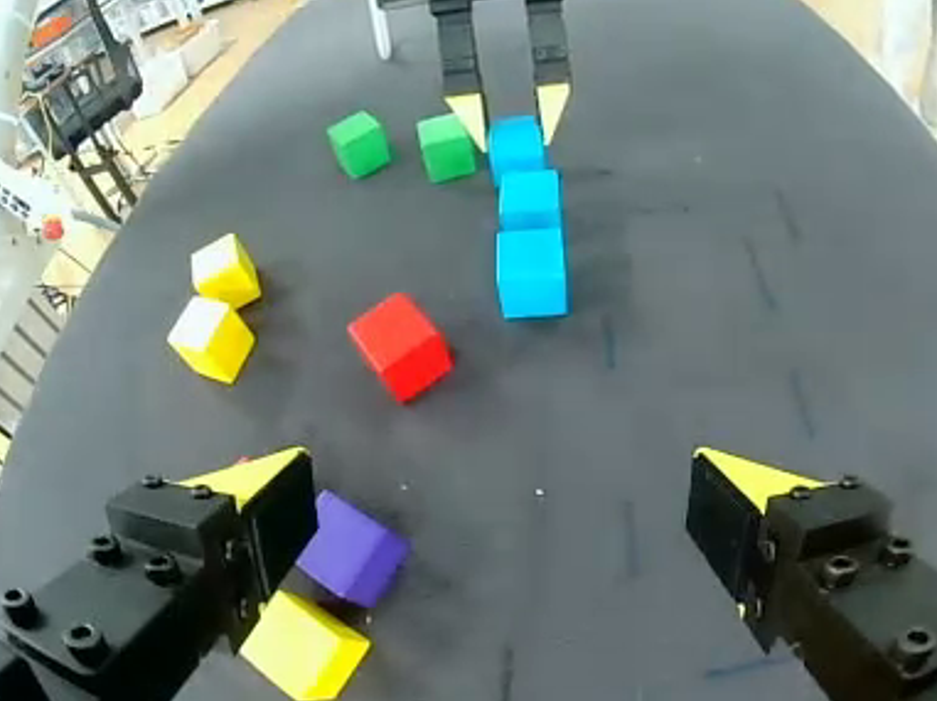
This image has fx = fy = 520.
The real-world width of the blue cube at column 534, row 291 is close to 2.9 cm.
Looking at the blue cube at column 534, row 291 and the purple cube at column 352, row 557, what sits nearer the lens is the purple cube.
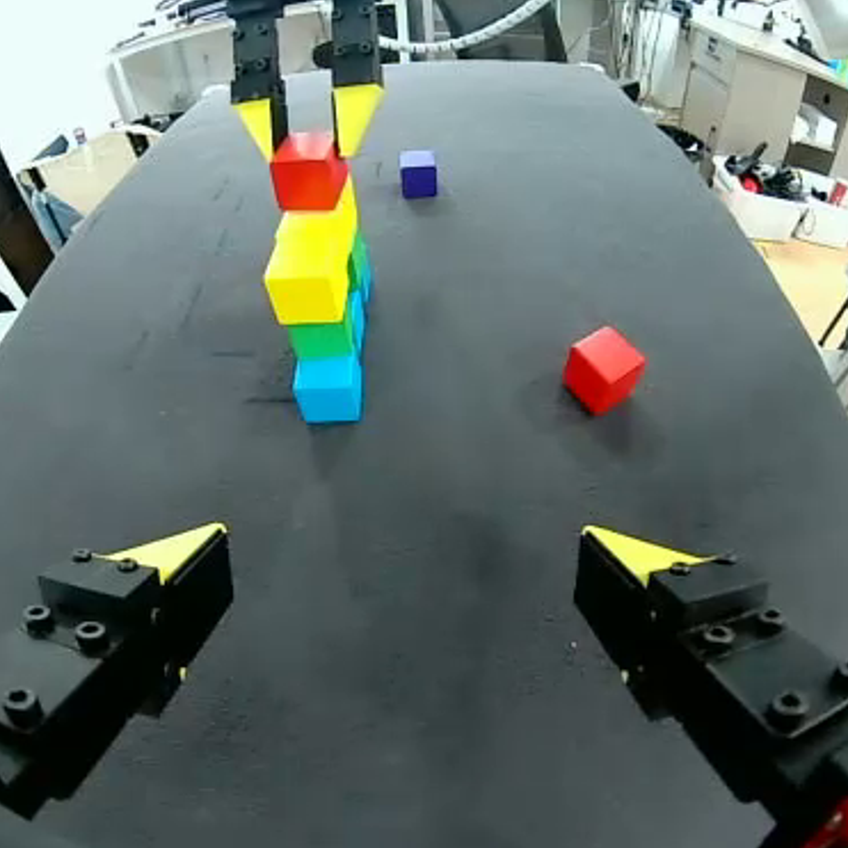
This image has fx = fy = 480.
The real-world width of the blue end cube at column 325, row 382 is close to 3.5 cm.
Looking at the red cube at column 604, row 364 and the small purple cube at column 417, row 163, what sits nearer the lens is the red cube.
